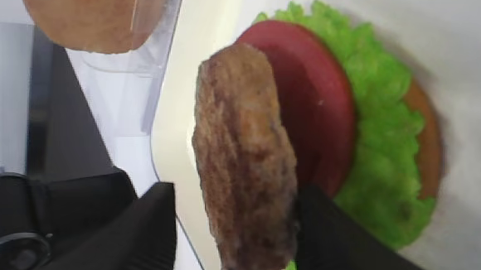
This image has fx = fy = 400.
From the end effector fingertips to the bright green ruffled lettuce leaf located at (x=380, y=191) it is 50 mm.
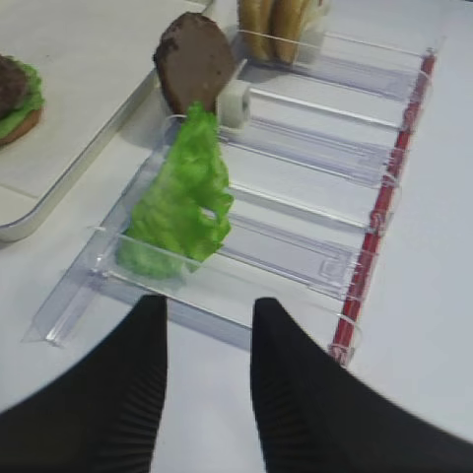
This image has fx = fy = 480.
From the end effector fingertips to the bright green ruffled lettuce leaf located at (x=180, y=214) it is 177 mm.
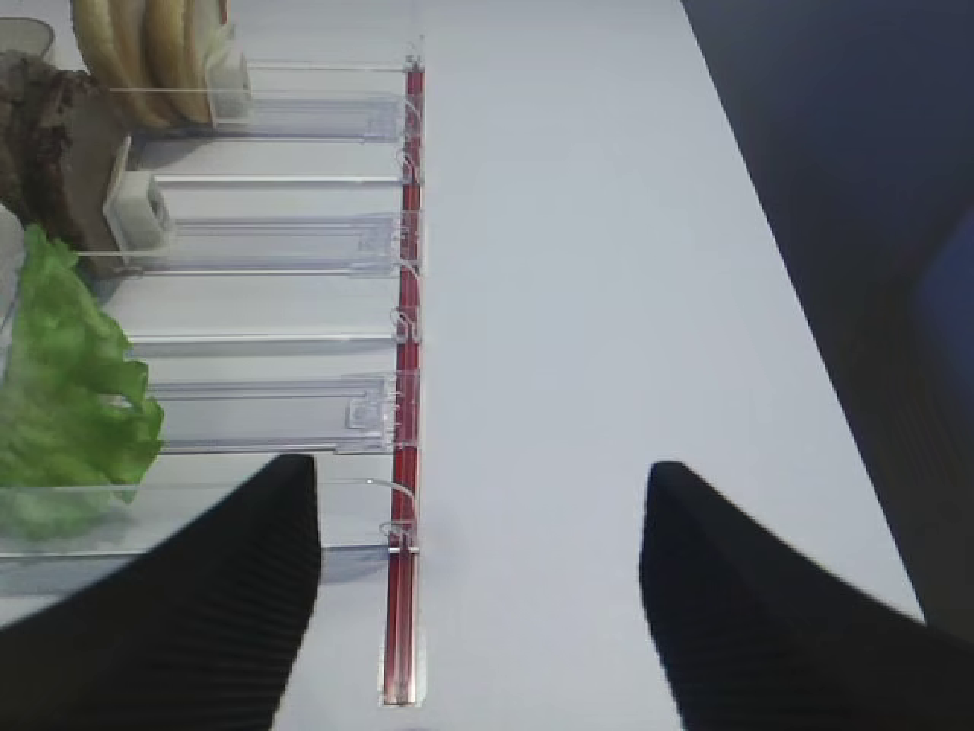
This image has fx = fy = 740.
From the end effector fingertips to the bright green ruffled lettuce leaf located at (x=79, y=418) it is 206 mm.
